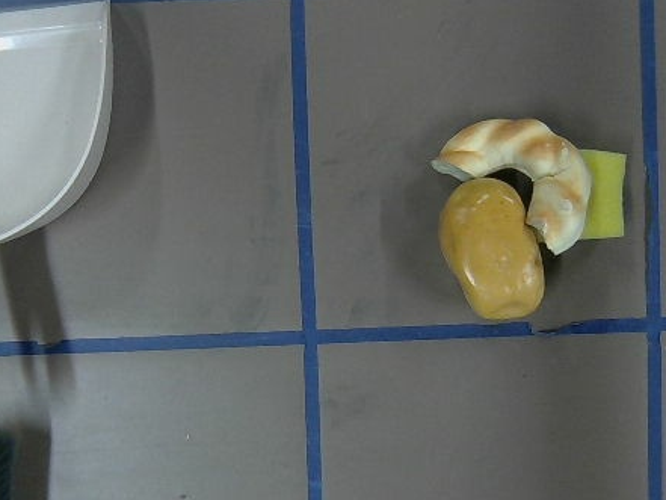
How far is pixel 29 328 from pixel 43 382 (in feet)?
0.129

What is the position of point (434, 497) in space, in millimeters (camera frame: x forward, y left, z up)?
(485, -71, -173)

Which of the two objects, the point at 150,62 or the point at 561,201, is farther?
the point at 150,62

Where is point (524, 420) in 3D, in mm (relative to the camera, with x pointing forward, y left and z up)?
(487, -133, -119)

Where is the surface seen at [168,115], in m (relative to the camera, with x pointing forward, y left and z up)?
(0.482, 0.113, 0.092)

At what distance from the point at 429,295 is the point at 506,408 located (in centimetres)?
9.5

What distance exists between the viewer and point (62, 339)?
0.480 m

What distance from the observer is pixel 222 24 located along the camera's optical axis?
48.4 cm

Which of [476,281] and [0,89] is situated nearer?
[476,281]

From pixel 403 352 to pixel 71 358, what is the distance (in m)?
0.231

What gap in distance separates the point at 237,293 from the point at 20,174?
6.69 inches

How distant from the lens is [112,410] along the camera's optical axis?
1.576ft

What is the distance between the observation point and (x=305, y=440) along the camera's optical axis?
19.02 inches

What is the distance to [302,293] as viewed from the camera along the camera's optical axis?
0.484m

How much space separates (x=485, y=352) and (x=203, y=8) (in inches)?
12.01

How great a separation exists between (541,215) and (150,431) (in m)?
0.298

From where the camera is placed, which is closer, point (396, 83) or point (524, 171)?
point (524, 171)

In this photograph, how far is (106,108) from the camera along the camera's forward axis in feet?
1.510

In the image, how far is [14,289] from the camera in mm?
480

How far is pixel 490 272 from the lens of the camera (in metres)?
0.435

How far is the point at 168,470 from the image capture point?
48.1 centimetres
